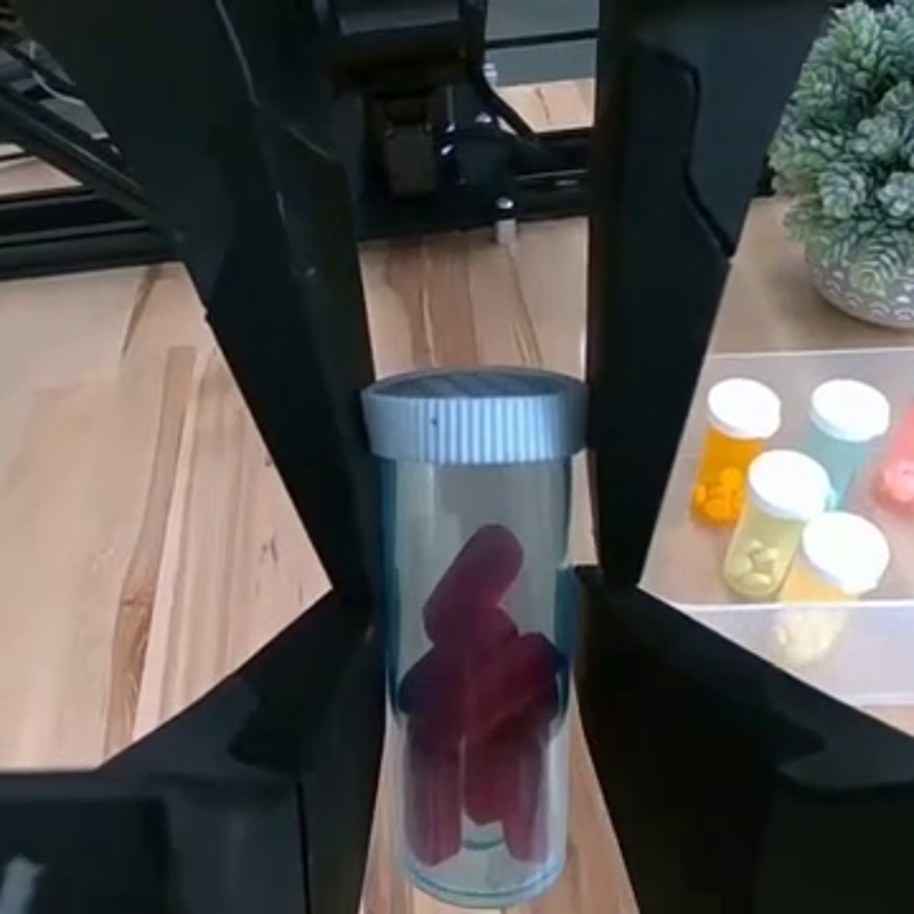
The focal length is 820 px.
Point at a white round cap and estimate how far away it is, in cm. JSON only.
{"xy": [849, 410], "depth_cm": 30.3}
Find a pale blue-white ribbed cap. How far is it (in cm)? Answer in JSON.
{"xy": [473, 417], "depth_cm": 8.6}
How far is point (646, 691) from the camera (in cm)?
7.8
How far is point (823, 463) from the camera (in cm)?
30.6
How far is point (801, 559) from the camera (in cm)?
27.1
